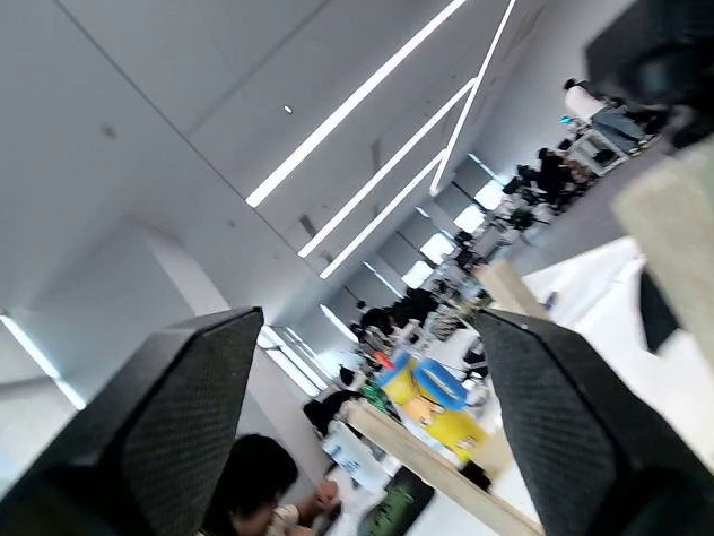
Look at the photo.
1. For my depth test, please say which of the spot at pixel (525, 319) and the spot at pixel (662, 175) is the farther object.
My answer is the spot at pixel (662, 175).
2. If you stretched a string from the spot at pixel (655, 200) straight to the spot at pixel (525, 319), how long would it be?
Estimated: 3.5 in.
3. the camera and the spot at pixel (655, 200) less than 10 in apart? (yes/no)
yes
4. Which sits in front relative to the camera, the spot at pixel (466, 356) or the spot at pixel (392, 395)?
It looks like the spot at pixel (392, 395) is nearer.
